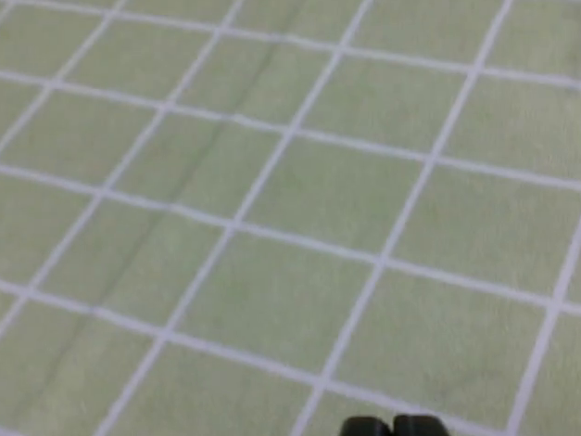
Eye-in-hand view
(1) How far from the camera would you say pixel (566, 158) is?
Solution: That's 0.23 m.
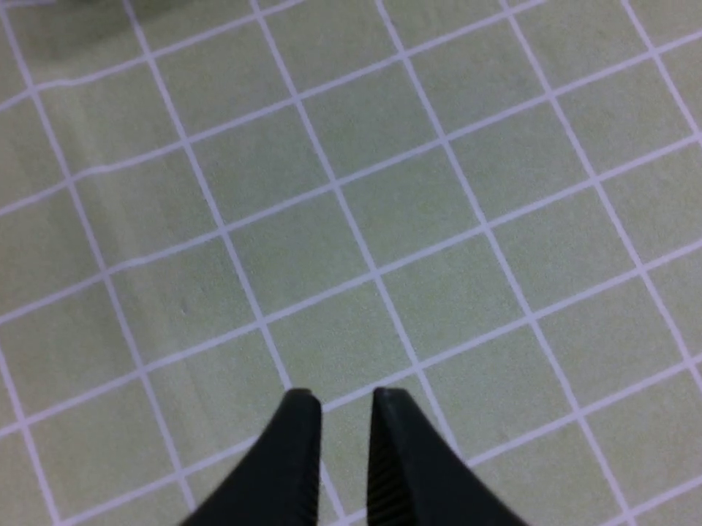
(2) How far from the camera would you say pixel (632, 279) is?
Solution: That's 0.26 m.
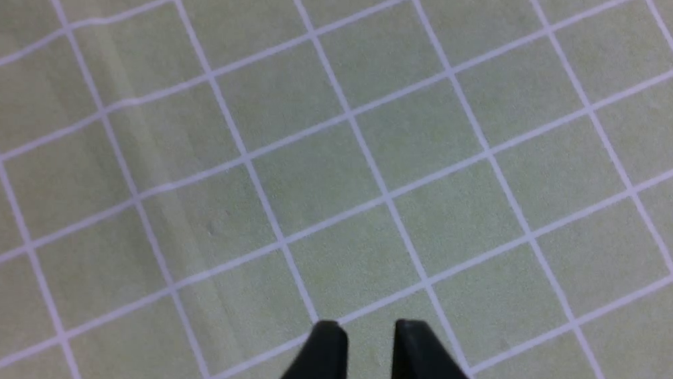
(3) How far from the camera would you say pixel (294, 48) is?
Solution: That's 0.27 m.
